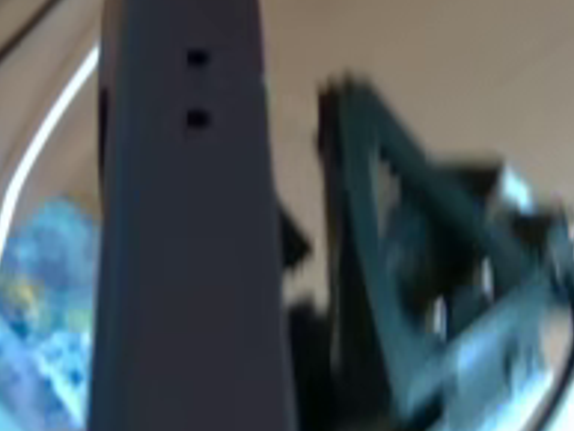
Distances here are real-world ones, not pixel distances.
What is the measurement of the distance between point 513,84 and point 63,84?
1.597ft

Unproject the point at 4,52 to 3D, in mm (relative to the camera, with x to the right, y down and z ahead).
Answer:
(-128, -74, 423)

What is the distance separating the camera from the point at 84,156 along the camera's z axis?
95.1 centimetres

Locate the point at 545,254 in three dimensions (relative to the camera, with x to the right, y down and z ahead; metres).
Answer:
(0.084, 0.012, 0.330)

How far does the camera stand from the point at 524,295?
26.8 cm

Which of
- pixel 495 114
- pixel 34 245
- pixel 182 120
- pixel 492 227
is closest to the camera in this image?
pixel 182 120

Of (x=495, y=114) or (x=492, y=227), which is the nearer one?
(x=492, y=227)

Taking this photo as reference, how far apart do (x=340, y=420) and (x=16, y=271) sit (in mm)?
860

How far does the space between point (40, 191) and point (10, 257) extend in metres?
0.241

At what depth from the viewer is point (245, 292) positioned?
0.080m

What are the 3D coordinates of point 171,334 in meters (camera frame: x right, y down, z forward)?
(-0.009, 0.009, 0.077)

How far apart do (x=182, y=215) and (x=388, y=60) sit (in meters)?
0.864

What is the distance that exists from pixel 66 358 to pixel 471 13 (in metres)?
0.574

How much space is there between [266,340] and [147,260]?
1.2 cm

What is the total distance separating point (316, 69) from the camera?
939mm

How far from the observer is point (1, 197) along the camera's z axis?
658mm

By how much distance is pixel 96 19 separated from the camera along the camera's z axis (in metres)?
0.556

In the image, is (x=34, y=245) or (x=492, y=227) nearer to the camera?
(x=492, y=227)

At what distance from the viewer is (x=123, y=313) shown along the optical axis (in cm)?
7.8

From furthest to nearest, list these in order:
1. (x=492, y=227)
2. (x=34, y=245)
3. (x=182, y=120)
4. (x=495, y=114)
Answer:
(x=34, y=245) → (x=495, y=114) → (x=492, y=227) → (x=182, y=120)

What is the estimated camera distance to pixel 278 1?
922mm

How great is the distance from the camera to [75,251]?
1043mm
